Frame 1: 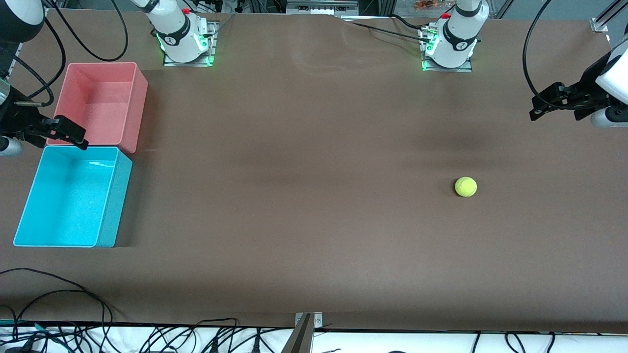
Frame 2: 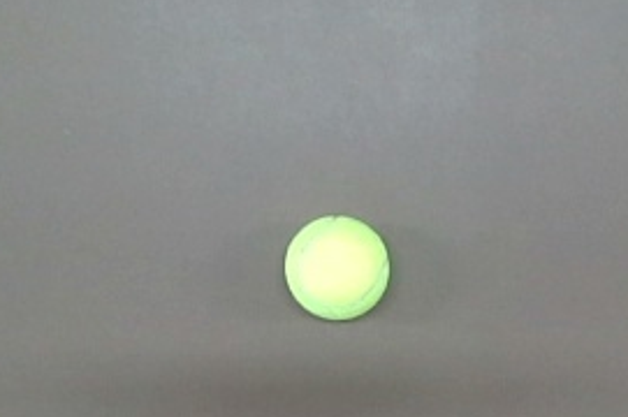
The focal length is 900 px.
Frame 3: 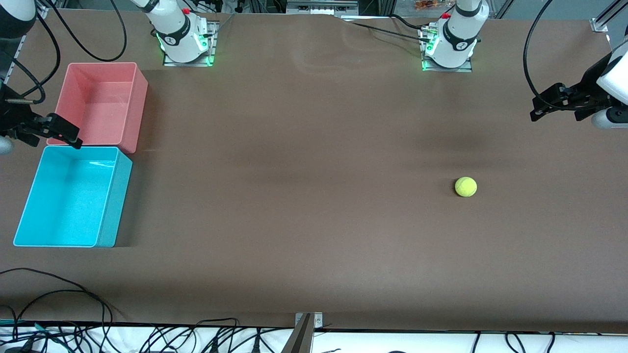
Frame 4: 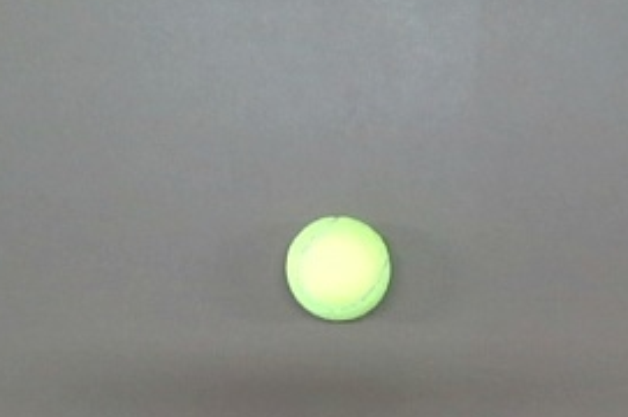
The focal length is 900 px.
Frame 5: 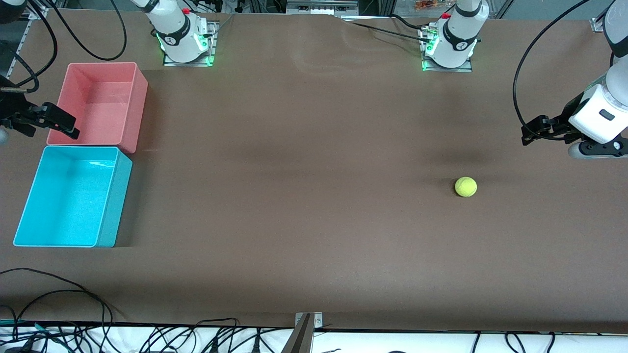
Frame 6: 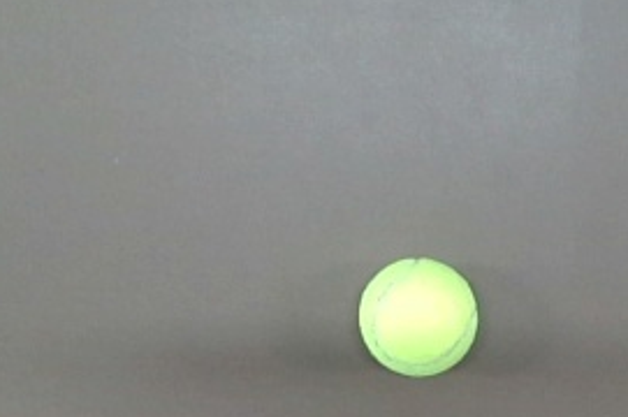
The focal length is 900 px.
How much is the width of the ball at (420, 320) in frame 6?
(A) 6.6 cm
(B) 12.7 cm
A
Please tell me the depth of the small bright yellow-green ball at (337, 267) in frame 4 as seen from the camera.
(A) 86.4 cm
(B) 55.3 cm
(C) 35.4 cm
B
